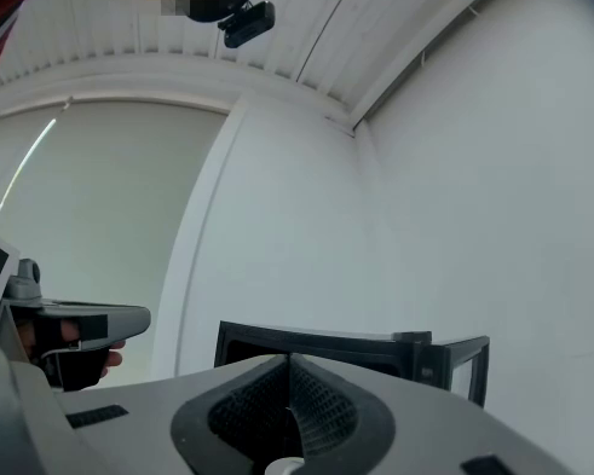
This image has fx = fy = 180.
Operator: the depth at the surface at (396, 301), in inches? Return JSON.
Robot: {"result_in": 34.7}
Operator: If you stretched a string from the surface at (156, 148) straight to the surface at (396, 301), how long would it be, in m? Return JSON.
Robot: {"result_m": 1.767}
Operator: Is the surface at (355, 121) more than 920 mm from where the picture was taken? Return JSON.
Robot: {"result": true}
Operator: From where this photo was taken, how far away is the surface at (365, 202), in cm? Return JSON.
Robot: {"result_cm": 127.5}
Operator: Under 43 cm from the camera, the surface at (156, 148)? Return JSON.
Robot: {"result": false}
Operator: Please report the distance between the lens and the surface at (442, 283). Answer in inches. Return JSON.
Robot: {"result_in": 27.8}
